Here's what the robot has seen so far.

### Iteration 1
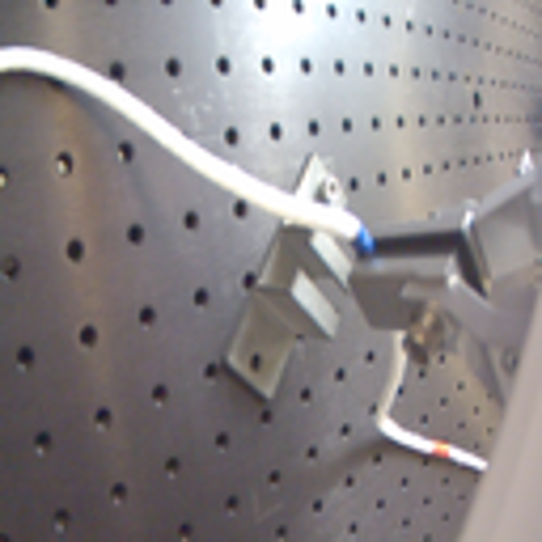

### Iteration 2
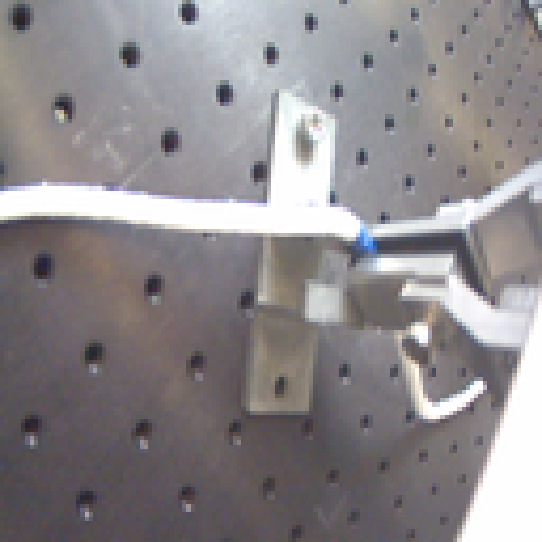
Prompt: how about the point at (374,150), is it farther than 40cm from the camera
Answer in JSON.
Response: {"result": false}

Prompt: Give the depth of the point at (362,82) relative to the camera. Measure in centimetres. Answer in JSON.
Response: {"result_cm": 18.8}

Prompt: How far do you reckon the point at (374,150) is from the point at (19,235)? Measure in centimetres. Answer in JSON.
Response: {"result_cm": 14.6}

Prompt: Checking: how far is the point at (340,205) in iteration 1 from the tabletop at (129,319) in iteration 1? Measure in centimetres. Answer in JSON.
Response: {"result_cm": 11.6}

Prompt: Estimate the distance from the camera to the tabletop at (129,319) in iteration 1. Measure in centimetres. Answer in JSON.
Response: {"result_cm": 16.5}

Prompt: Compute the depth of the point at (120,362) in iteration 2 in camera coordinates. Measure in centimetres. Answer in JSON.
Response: {"result_cm": 12.7}

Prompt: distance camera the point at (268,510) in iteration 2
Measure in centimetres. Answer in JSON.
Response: {"result_cm": 16.2}

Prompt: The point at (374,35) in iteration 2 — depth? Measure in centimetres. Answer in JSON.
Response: {"result_cm": 19.3}

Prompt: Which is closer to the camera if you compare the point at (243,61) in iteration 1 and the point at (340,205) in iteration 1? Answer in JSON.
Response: {"result": "point at (243,61) in iteration 1"}

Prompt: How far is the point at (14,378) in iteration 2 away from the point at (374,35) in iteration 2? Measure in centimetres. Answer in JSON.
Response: {"result_cm": 18.0}

